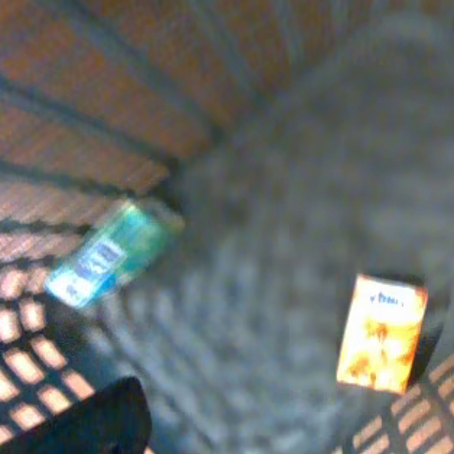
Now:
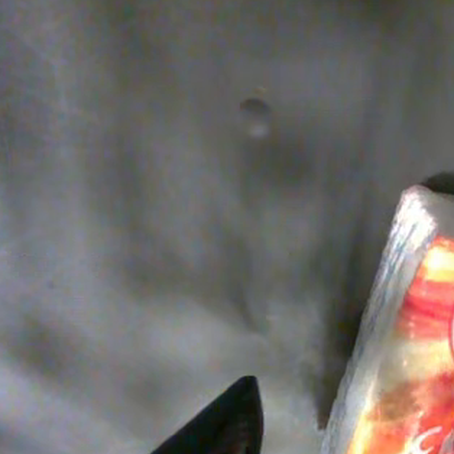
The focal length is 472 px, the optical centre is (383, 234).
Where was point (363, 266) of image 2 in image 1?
[349, 299]
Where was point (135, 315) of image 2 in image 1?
[284, 312]
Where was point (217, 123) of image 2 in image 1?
[314, 258]
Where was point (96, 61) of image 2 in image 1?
[289, 244]
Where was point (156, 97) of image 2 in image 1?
[301, 252]
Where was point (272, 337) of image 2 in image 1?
[322, 321]
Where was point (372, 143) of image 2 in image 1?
[352, 264]
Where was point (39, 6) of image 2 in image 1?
[280, 233]
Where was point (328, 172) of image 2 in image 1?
[341, 271]
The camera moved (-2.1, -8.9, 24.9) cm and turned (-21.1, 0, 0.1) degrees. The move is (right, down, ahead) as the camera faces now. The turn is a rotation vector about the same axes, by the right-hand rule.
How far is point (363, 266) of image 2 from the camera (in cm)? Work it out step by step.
In image 1: (349, 299)
Lens distortion: small
Without the rotation = (349, 299) rotated by (21.1, 0, -0.1) degrees = (348, 123)
Parallax in y = 123 - 266 = -143 px
Pixels from centre = 123 - 234 = -111 px
Depth = (focal length * move down - pixels from centre * move ahead) / parallax = (472 * (-8.9) - (-111) * 24.9) / (-143) = (-4200.8 - (-2763.9)) / (-143) = -1436.9 / (-143) = 10.0 cm
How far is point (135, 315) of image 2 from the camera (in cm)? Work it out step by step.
In image 1: (284, 312)
Lens distortion: small
Without the rotation = (284, 312) rotated by (21.1, 0, -0.1) degrees = (283, 136)
Parallax in y = 136 - 315 = -179 px
Pixels from centre = 136 - 234 = -98 px
Depth = (focal length * move down - pixels from centre * move ahead) / parallax = (472 * (-8.9) - (-98) * 24.9) / (-179) = (-4200.8 - (-2440.2)) / (-179) = -1760.6 / (-179) = 9.8 cm
